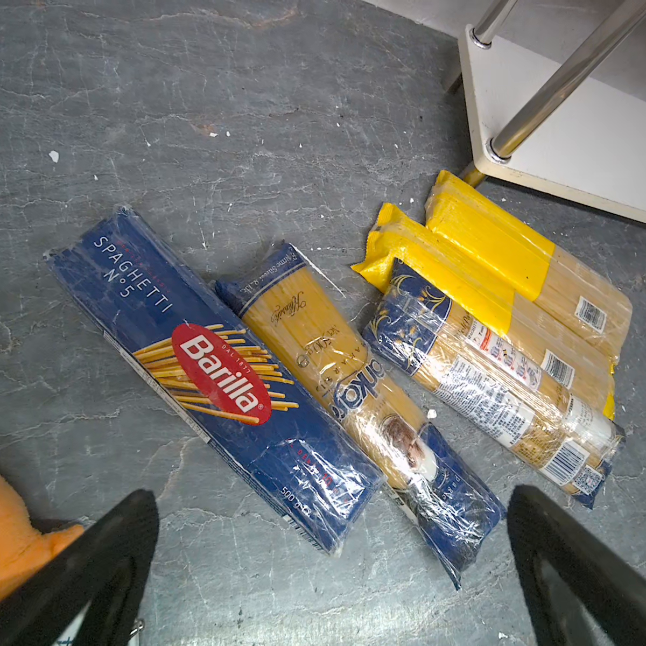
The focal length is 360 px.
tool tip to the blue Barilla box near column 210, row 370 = 16.6 centimeters.
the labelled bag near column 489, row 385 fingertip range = 26.5 centimeters.
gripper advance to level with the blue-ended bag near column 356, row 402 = 15.5 centimeters.
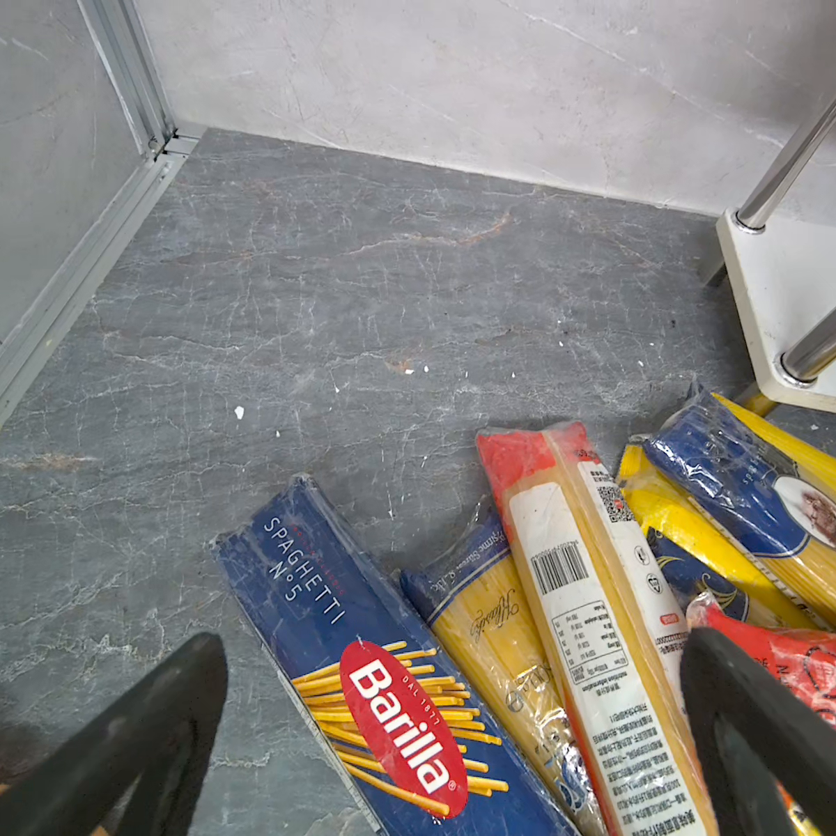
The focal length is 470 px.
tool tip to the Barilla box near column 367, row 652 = 16.4 centimeters.
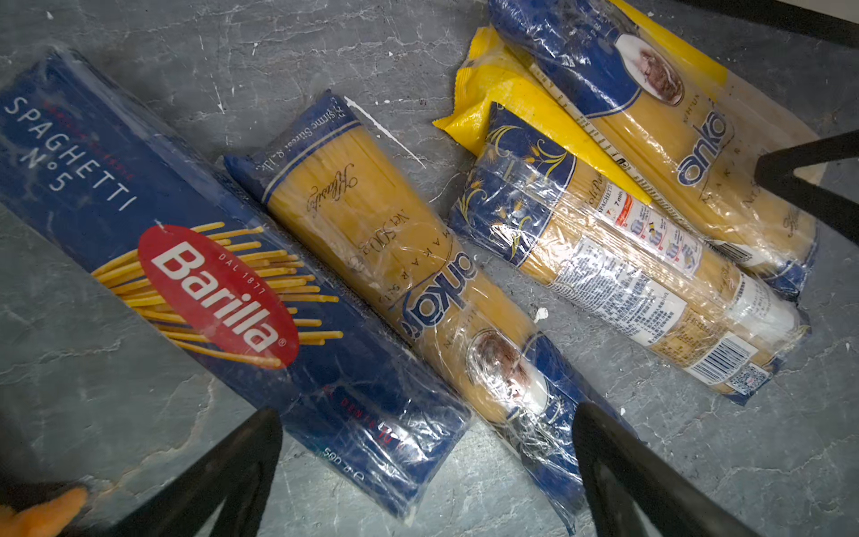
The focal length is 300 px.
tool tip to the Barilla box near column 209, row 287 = 11.1 centimeters.
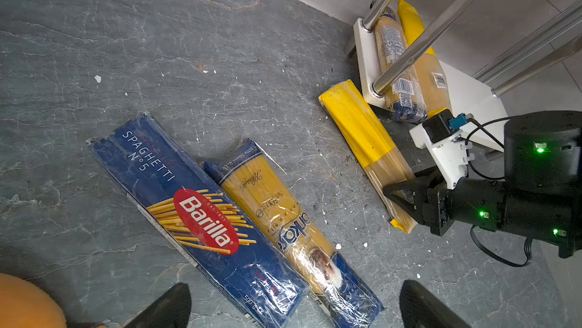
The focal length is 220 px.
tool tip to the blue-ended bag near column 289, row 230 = 17.4 centimeters.
